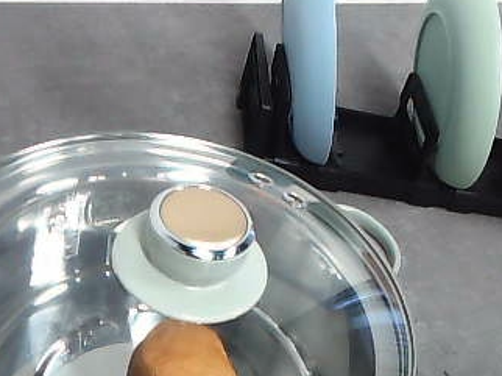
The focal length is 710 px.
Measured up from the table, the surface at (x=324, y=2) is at 18 centimetres.
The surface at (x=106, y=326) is 4 centimetres above the table.
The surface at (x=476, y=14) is 19 centimetres above the table.
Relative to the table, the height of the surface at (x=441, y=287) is 0 centimetres.
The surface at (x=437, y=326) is 0 centimetres above the table.
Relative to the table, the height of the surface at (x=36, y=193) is 13 centimetres.
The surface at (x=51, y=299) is 7 centimetres above the table.
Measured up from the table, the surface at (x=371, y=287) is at 13 centimetres.
